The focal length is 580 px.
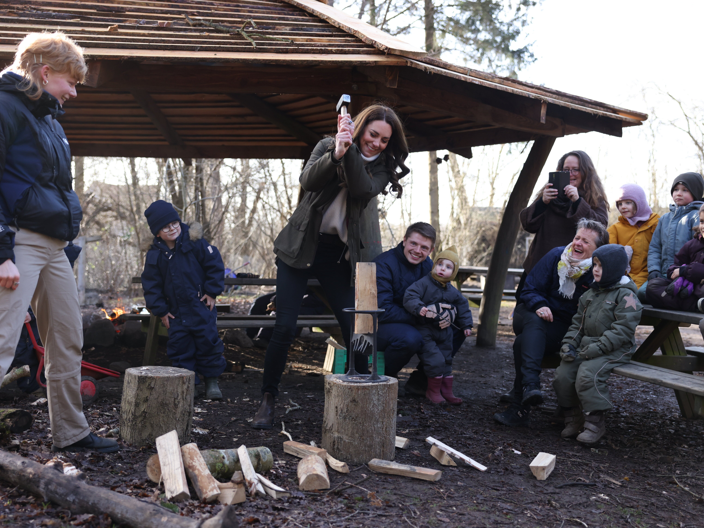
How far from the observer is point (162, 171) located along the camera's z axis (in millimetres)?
14002

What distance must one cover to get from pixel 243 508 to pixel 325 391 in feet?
2.69

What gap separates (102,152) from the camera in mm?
8768

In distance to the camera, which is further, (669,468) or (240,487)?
(669,468)

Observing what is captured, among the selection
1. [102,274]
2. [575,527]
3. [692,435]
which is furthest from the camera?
[102,274]

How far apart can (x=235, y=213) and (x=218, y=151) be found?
285 inches

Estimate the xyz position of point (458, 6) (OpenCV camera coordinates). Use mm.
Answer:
(2689, -6491, 14425)

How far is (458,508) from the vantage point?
2.75 m

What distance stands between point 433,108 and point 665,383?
313cm

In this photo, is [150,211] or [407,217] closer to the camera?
[150,211]

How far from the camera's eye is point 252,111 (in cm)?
742

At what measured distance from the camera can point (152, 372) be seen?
3.47 meters

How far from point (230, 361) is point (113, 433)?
8.97ft

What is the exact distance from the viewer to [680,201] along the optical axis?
4775 millimetres

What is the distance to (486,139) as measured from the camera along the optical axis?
7401 mm

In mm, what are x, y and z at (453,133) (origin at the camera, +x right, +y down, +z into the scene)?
(1387, -1781, 7821)

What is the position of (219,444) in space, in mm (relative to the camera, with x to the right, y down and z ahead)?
(-803, 1096, 3517)

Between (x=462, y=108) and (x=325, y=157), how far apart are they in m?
2.64

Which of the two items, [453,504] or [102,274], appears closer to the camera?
[453,504]

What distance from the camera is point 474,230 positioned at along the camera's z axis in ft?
64.1

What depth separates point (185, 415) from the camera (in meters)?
3.48

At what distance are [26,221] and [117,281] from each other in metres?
11.6

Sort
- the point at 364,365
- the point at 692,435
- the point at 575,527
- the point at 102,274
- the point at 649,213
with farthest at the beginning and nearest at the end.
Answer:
the point at 102,274 > the point at 649,213 > the point at 692,435 > the point at 364,365 > the point at 575,527
